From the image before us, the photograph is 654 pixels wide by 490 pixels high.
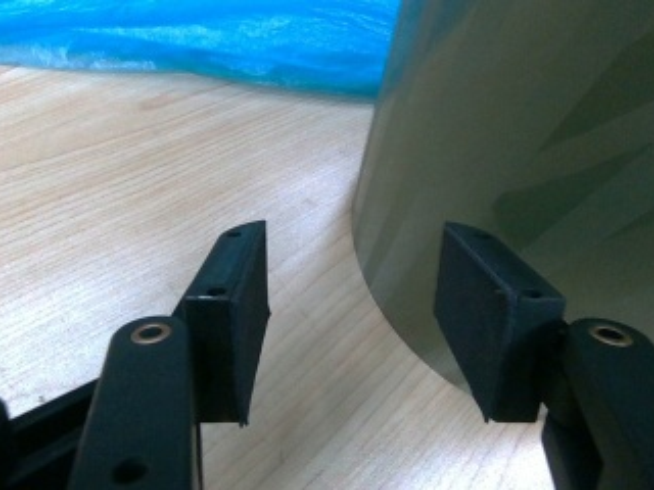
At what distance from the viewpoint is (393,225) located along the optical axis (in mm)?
156

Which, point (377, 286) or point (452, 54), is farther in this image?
point (377, 286)

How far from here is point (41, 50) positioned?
0.21 m

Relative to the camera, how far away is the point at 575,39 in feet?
0.28

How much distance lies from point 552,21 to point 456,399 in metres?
0.13

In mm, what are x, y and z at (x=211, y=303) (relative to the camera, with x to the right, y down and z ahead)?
(-19, 10, 74)

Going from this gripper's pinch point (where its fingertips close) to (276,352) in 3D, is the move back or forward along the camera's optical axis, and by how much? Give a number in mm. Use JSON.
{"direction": "forward", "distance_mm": 54}

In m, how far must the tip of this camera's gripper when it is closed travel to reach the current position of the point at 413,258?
0.04

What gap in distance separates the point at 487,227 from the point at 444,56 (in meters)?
0.04

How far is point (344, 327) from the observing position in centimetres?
17.8

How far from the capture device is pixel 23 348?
0.15 meters

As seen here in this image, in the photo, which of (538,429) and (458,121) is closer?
(458,121)

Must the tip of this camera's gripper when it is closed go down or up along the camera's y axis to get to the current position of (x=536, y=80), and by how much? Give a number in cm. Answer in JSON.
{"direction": "up", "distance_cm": 4.2}

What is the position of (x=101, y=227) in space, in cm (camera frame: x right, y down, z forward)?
(-9.2, -0.7, 17.8)

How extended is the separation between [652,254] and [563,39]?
0.05 m

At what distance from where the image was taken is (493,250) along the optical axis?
9.3 cm

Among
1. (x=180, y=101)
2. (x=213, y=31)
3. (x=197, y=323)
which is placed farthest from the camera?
(x=213, y=31)

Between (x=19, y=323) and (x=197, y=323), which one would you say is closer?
(x=197, y=323)

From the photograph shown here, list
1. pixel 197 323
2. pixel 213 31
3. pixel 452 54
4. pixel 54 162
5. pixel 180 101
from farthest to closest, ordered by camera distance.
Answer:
pixel 213 31
pixel 180 101
pixel 54 162
pixel 452 54
pixel 197 323

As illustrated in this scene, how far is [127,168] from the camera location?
0.635ft

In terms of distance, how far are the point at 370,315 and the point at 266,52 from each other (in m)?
0.15

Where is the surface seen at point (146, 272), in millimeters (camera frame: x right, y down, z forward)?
(-72, 11, 173)

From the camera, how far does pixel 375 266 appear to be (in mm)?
177

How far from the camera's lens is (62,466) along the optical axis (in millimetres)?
60

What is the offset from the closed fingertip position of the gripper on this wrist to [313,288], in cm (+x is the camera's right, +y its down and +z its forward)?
(-1.1, 1.1, 6.9)

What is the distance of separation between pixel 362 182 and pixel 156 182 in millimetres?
91

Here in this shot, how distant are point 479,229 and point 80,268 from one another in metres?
0.15
